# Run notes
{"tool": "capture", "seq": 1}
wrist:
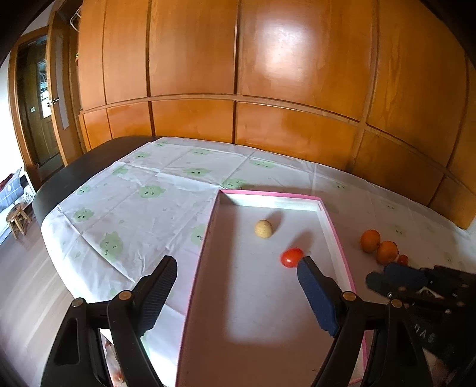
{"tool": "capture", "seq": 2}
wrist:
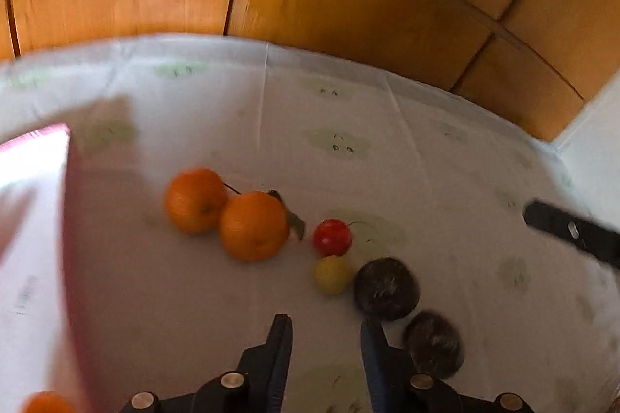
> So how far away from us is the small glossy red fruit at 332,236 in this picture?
0.190 meters
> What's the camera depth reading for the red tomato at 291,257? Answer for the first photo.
0.223 meters
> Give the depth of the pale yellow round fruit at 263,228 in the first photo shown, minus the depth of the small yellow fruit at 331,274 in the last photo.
0.076 meters
